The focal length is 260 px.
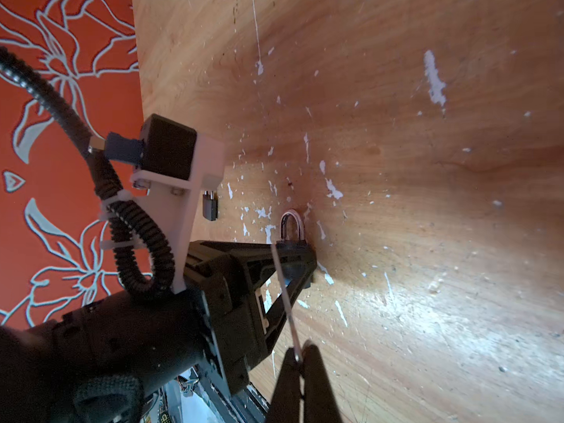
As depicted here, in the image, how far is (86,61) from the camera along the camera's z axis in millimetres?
674

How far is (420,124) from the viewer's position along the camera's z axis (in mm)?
138

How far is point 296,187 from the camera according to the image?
0.753ft

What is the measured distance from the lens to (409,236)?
0.149 metres

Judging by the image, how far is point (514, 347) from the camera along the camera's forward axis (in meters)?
0.112

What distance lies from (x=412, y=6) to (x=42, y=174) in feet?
2.645

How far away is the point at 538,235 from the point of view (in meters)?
0.102

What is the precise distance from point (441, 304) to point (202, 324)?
0.132m

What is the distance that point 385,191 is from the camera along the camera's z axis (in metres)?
0.159

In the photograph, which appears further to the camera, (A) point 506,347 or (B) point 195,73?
(B) point 195,73

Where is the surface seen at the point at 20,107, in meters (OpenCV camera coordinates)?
(-0.570, -0.213, 0.620)

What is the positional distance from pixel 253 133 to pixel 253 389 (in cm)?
30.3

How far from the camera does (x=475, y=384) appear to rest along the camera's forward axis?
12.7 cm

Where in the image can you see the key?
(284, 293)

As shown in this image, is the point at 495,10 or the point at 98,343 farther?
the point at 98,343

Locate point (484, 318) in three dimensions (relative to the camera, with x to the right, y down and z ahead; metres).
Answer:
(0.100, 0.049, 0.121)

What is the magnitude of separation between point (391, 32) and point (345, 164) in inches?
3.04

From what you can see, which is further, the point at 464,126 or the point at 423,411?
the point at 423,411
